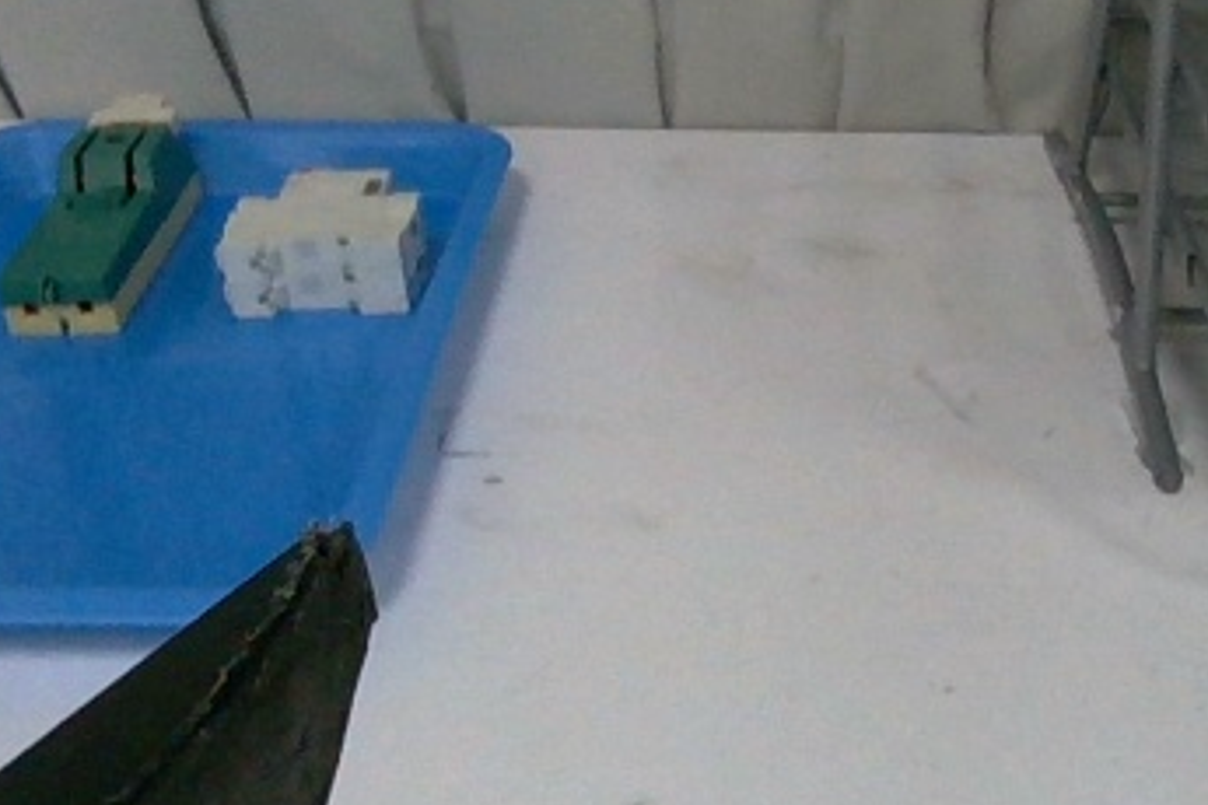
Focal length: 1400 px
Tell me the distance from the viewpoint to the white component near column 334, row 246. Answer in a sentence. The range from the camera to the white component near column 334, row 246 is 0.567 metres.
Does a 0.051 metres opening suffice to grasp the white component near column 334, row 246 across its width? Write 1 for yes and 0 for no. 0
